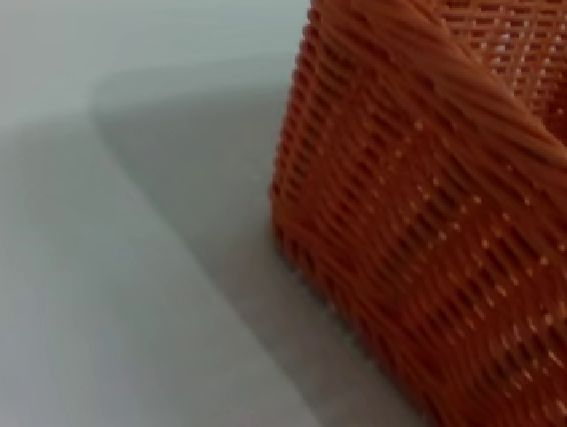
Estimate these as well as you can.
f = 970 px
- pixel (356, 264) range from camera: 11.4 in
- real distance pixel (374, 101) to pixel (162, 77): 4.8 in
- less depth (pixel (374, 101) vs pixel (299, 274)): pixel (374, 101)
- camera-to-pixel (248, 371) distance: 10.8 in
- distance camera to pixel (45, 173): 11.4 in
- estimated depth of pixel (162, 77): 14.1 in
